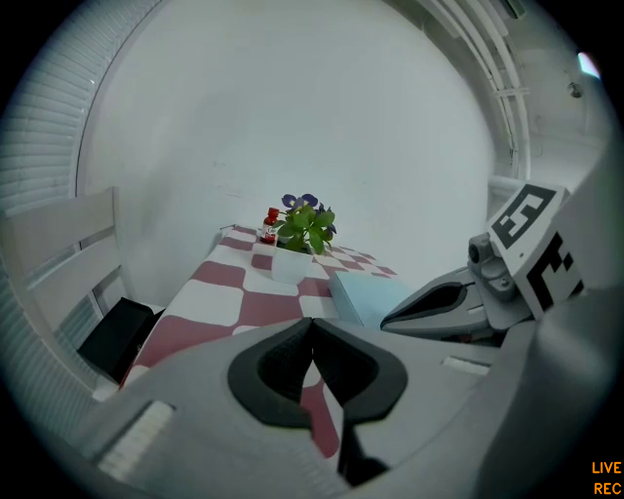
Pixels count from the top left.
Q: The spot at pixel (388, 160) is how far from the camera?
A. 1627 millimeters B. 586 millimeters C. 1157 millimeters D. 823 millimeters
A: B
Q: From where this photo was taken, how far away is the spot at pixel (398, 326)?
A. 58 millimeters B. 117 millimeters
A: B
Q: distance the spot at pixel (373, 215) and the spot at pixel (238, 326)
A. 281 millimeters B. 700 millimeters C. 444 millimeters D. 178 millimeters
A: B
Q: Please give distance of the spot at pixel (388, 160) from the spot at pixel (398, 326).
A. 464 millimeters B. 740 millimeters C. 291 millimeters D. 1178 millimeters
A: B
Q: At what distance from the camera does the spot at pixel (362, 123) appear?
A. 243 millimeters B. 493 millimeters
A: B
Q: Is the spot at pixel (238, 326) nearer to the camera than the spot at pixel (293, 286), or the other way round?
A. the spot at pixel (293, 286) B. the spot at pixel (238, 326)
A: B
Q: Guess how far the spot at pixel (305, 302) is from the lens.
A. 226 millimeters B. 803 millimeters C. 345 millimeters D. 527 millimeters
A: A
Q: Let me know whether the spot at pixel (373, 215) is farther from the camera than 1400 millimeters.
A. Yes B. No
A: B
